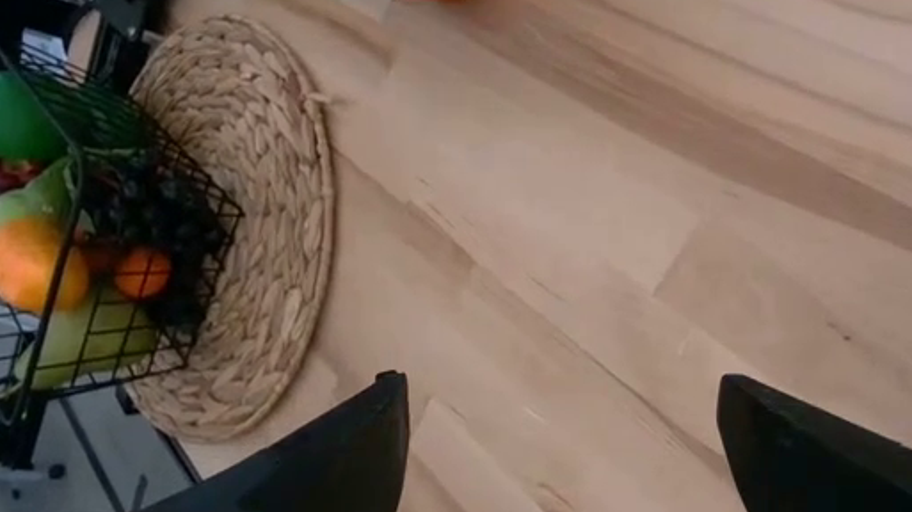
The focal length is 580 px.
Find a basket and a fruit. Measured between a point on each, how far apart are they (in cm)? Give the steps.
Basket: at (150, 219), depth ≈ 40.6 cm
Fruit: at (144, 265), depth ≈ 44.2 cm
Offset in the image plane ≈ 4.1 cm
Depth offset = 44.2 - 40.6 = 3.6 cm
Straight-line distance = √(offset in the image plane² + depth offset²) = √(4.1² + 3.6²) = 5.5 cm
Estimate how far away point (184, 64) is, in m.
0.522
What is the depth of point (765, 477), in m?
0.090
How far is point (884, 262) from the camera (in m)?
0.243
